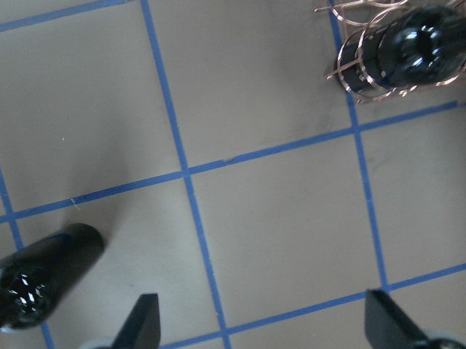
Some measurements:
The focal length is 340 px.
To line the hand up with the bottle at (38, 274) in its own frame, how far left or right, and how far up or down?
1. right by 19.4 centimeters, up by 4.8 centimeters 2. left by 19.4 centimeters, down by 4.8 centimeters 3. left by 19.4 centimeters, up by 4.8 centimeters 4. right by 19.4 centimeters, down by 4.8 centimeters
2
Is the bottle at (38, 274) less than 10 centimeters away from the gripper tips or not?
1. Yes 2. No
2
